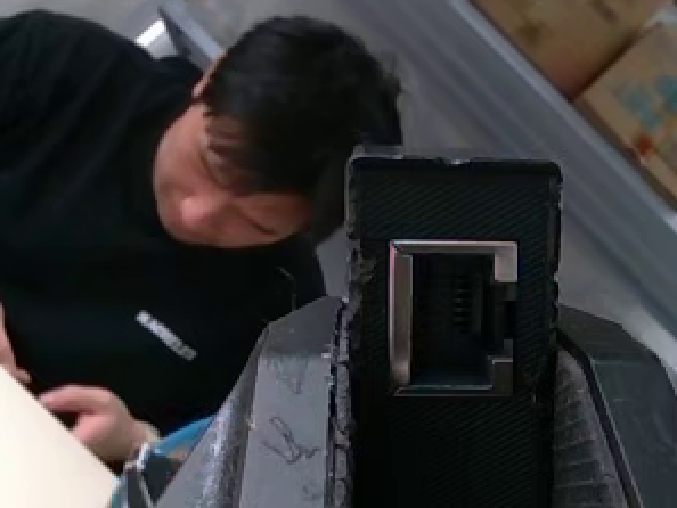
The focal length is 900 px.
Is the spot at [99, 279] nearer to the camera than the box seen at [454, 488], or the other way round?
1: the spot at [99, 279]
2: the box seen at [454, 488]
2
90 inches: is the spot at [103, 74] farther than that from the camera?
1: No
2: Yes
1
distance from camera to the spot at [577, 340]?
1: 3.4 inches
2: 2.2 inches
1
